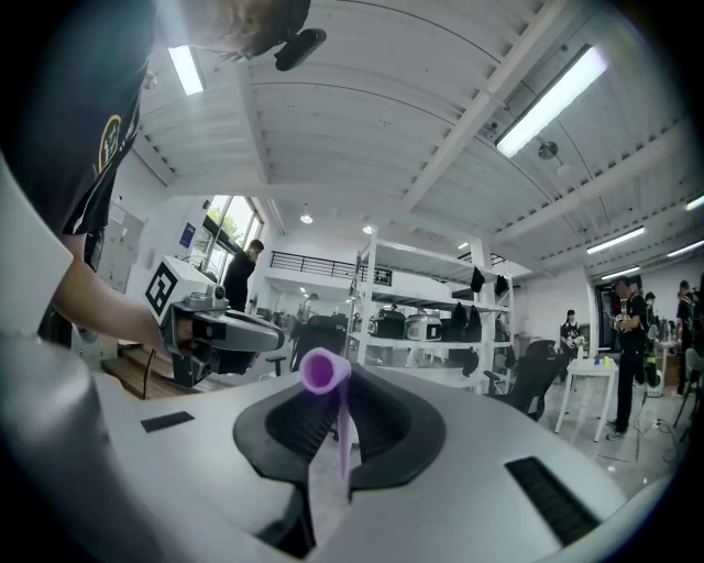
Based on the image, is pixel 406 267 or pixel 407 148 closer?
pixel 407 148

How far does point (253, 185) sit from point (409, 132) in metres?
2.01

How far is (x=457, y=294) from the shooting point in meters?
4.35

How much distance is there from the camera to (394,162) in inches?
63.73

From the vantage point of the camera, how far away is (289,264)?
22.371 feet

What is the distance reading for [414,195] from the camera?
1875 millimetres

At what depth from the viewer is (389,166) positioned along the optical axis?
1.68 metres

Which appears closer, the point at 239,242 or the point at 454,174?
the point at 454,174

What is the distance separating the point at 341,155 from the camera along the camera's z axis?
5.288 ft

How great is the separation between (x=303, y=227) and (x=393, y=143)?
6103 mm

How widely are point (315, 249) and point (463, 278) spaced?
233.36 inches

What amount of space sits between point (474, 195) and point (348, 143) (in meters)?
1.75

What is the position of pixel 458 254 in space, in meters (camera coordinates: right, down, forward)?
(3.876, -0.965, 5.455)

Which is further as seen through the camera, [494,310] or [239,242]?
[239,242]

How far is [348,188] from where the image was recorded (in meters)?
2.05

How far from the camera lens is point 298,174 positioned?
1.90 meters

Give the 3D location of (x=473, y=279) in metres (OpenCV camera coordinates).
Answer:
(1.293, -0.011, 1.545)

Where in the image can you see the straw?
(325, 372)
